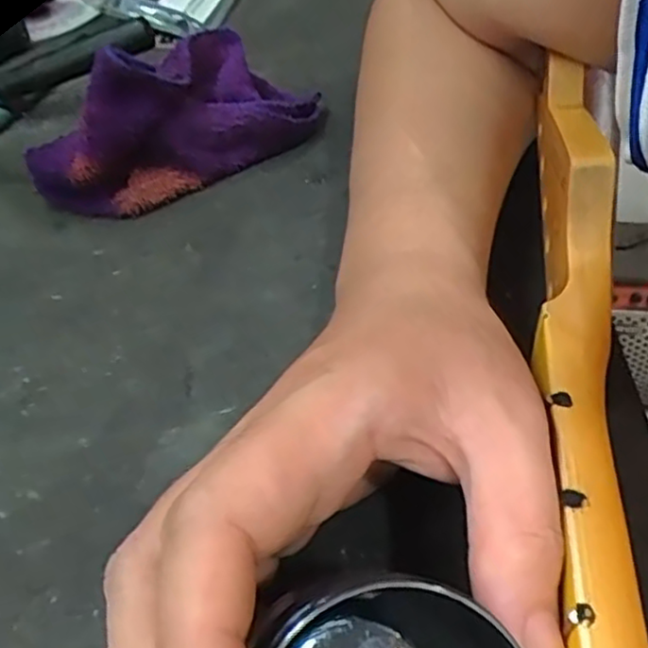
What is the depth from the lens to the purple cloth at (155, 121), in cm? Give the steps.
Opposite edges: (55, 207), (317, 93)
Actual span parallel to the image plane ≈ 16.7 cm
Apparent span = √((317 − 55)² + (207 − 93)²) = 286 px
Focal length ≈ 680 px
Distance = focal length × actual span ÷ apparent span = 680 × 16.7 ÷ 286 = 39.7 cm
